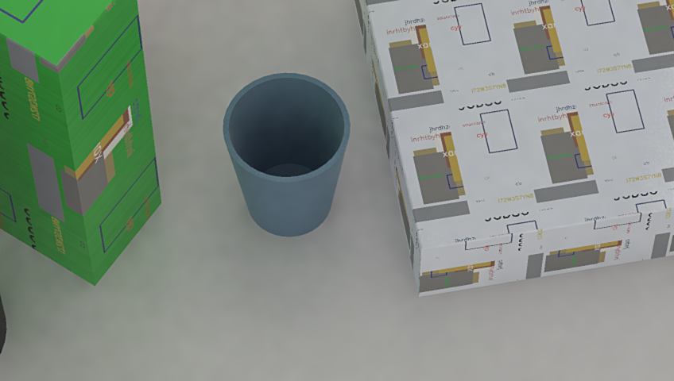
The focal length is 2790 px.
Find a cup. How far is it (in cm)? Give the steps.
Location: (287, 144)
Edges: (235, 172), (349, 133)
Size in pixels = sqrt((349 - 235)^2 + (172 - 133)^2) = 120 px
Actual size: about 6.2 cm
Depth = focal length * actual size / size in pixels = 2790 * 6.2 / 120 = 144.2 cm
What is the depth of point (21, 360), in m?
1.449
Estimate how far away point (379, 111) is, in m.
1.514
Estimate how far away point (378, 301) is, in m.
1.465
